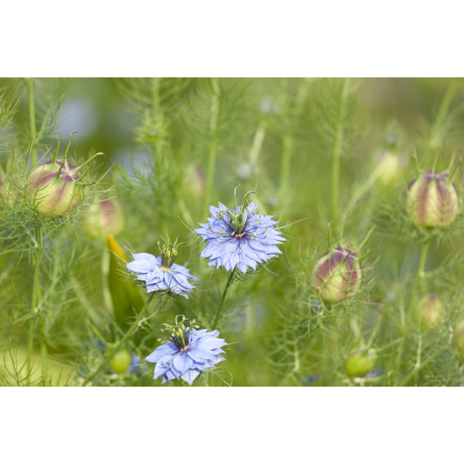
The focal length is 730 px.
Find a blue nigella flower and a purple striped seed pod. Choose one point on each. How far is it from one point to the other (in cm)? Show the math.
Blue nigella flower: at (239, 237), depth: about 31.9 cm
Purple striped seed pod: at (54, 188), depth: about 33.5 cm
Offset across the image: about 8.8 cm
Depth offset = 33.5 - 31.9 = 1.6 cm
Distance = sqrt(offset across the image^2 + depth offset^2) = sqrt(8.8^2 + 1.6^2) = 8.9 cm
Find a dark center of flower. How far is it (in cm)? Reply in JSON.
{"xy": [180, 332], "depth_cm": 31.6}
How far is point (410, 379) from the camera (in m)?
0.41
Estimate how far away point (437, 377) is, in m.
0.40
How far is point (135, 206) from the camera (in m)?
0.48
